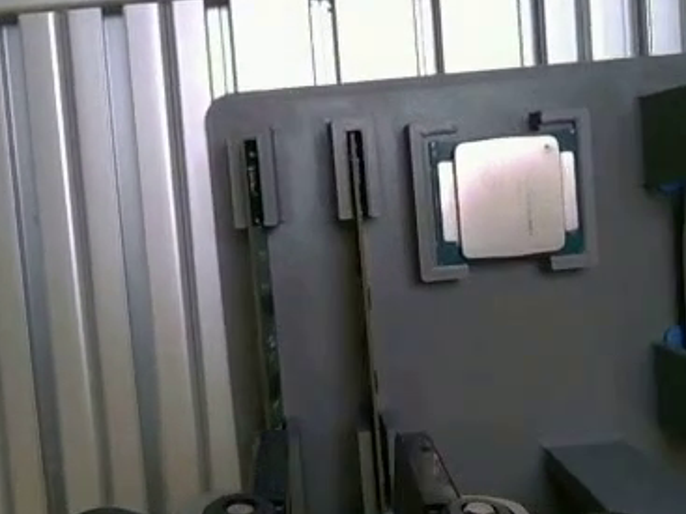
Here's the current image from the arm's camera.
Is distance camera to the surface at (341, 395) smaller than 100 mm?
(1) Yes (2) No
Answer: (2)
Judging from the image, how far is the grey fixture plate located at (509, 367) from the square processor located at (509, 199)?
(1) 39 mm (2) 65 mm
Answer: (2)
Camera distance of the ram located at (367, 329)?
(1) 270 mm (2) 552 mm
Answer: (1)
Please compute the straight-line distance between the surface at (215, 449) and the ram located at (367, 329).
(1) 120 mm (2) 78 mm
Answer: (2)
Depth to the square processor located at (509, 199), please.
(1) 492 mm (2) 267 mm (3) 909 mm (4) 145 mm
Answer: (2)
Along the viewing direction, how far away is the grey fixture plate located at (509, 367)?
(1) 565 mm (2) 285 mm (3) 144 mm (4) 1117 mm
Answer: (2)
